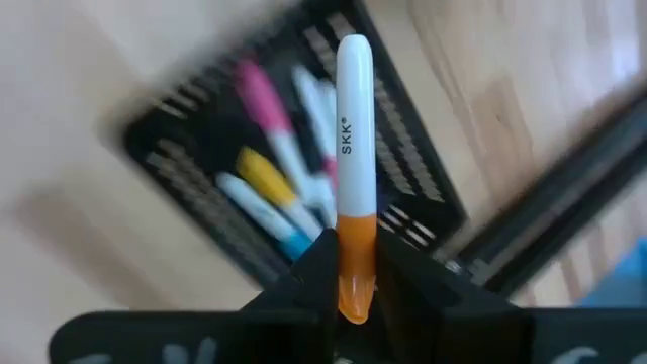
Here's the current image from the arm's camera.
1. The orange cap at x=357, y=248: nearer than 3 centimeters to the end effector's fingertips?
yes
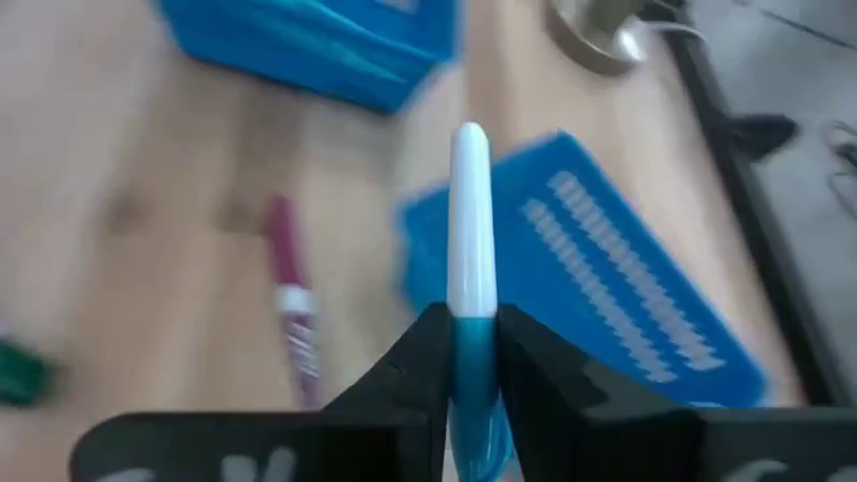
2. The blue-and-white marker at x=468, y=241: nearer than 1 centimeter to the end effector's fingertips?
no
